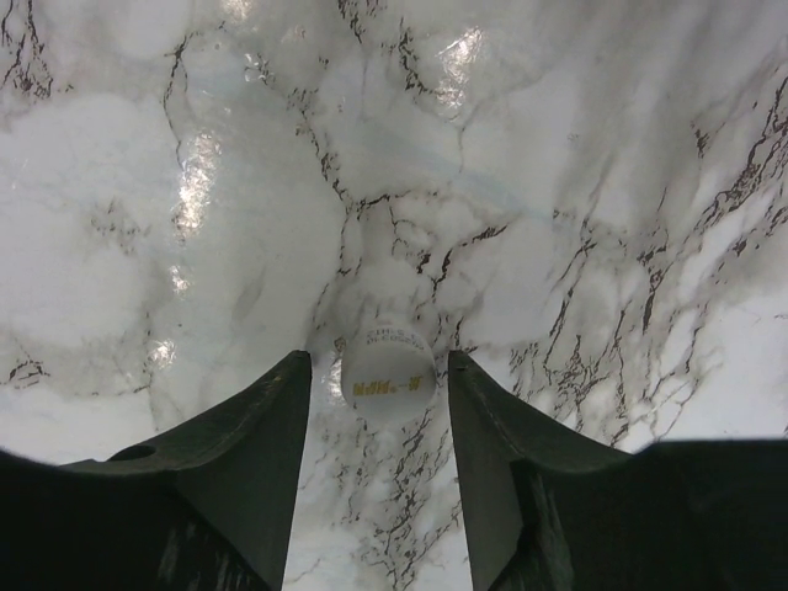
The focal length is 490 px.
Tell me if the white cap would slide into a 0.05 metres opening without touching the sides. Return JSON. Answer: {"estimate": true}
